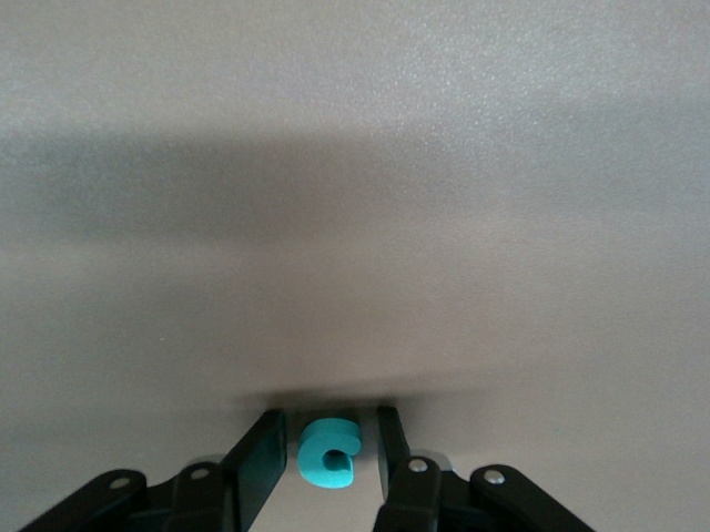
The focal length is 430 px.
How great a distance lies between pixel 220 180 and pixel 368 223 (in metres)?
0.05

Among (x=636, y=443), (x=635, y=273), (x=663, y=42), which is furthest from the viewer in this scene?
(x=636, y=443)

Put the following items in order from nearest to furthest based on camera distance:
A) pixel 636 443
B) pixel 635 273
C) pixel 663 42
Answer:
pixel 663 42
pixel 635 273
pixel 636 443

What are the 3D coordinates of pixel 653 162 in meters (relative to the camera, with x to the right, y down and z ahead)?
(0.092, -0.034, 0.132)

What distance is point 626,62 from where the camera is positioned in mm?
123

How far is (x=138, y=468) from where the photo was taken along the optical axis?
158 millimetres

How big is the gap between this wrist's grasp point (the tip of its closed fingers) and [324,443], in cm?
1.7

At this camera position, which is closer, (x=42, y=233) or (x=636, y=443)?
(x=42, y=233)

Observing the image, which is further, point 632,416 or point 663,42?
point 632,416

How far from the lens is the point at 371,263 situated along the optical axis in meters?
0.14

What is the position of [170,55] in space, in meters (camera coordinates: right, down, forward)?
(-0.051, -0.058, 0.115)

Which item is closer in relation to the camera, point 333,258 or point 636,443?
point 333,258

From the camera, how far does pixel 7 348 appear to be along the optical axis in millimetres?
140

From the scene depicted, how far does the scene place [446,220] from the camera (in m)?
0.14

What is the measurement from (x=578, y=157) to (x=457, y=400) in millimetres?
91

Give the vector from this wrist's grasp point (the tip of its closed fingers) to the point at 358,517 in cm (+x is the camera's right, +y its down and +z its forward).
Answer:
(1.0, 3.7, 0.7)

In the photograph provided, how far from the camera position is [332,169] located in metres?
0.13

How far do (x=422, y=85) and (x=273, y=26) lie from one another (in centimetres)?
4.4

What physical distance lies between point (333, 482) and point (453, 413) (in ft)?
0.16

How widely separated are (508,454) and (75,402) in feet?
0.52

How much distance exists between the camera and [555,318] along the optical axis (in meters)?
0.15

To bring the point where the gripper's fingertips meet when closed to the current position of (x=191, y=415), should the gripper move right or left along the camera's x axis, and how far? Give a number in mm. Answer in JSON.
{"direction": "left", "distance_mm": 49}

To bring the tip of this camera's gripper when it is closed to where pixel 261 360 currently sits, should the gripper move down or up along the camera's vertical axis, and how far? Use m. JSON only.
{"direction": "up", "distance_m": 0.032}

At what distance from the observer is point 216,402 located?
0.495ft

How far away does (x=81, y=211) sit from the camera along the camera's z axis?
0.13 meters

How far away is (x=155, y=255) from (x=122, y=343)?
3.4 cm

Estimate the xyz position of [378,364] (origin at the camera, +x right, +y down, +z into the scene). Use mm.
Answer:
(7, 32, 150)
